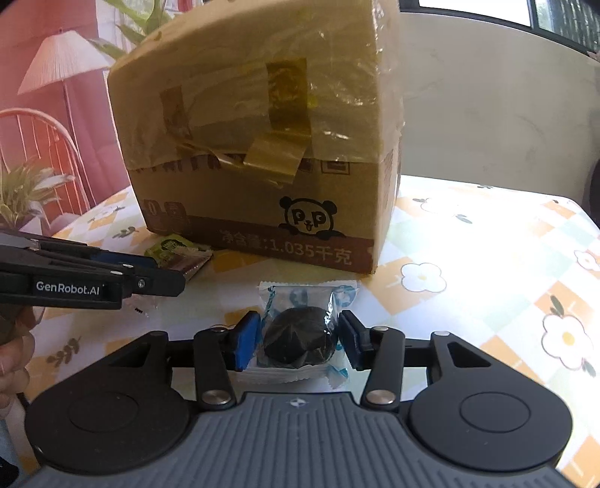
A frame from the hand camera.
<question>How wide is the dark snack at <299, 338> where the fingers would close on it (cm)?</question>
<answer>Best guess: 3.2 centimeters.</answer>
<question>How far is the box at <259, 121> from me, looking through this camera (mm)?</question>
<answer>Its depth is about 184 millimeters.</answer>
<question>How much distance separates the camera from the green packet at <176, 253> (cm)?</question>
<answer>26.2 centimeters from the camera.</answer>
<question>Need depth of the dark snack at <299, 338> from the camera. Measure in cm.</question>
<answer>Its depth is about 12.2 centimeters.</answer>
